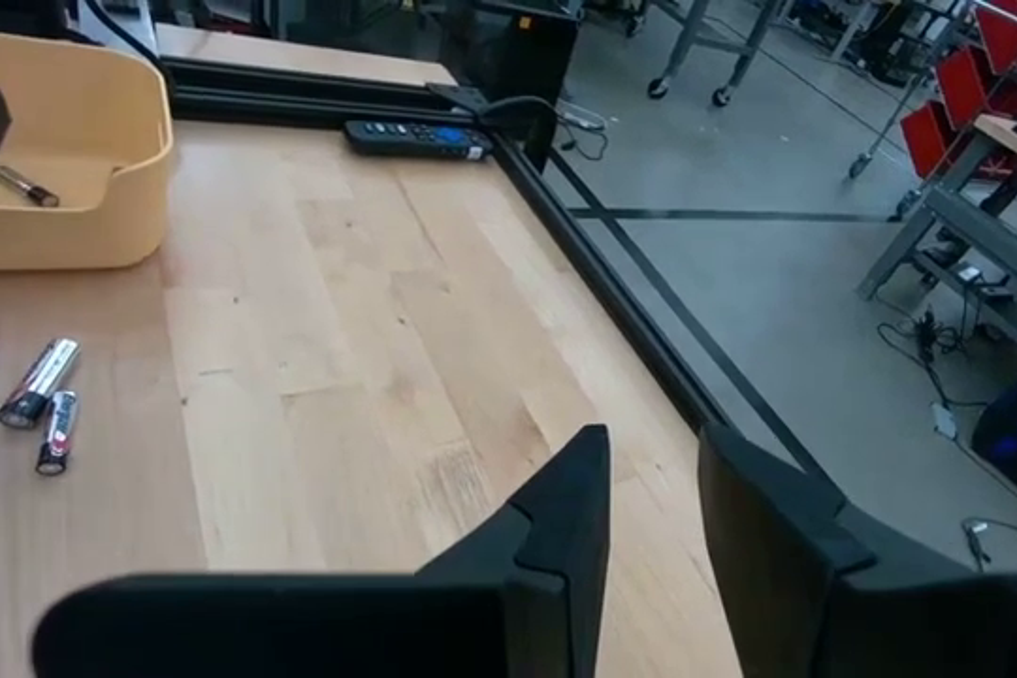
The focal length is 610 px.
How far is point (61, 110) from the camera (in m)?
0.393
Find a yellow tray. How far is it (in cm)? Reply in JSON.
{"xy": [91, 130], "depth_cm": 40.7}
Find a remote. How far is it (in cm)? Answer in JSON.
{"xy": [403, 140], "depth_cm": 55.7}
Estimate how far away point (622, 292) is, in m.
0.506
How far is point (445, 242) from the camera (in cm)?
49.9
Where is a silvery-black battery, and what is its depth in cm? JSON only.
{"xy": [23, 407], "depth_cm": 28.4}
